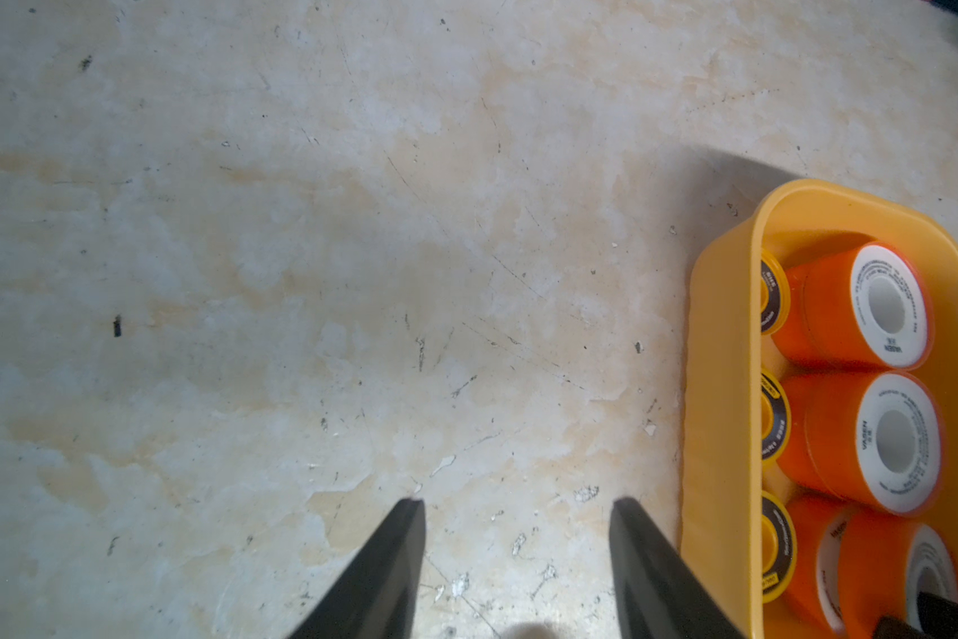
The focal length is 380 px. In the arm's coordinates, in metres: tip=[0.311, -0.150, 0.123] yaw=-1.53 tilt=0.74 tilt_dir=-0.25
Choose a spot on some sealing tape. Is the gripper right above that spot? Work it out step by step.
Sealing tape: pixel (889, 308)
Spot straight below the gripper: (472, 455)
Gap right in the image ≈ 0.238 m
Gap up in the image ≈ 0.075 m
Image right, in the arm's axes = (cos(yaw), sin(yaw)) = (cos(-1.53), sin(-1.53)) = (0.041, -0.999)
Image up, in the arm's axes = (-sin(yaw), cos(yaw)) = (0.999, 0.041)
Move = gap right × image right + gap up × image up = 0.238 × (0.041, -0.999) + 0.075 × (0.999, 0.041) = (0.085, -0.235) m
Target = tip + move = (0.311, -0.150) + (0.085, -0.235) = (0.396, -0.385) m
Distance to move = √(0.085² + (-0.235)²) = 0.250 m
Lined up (within 0.02 m)? 0.250 ≥ 0.02, so no
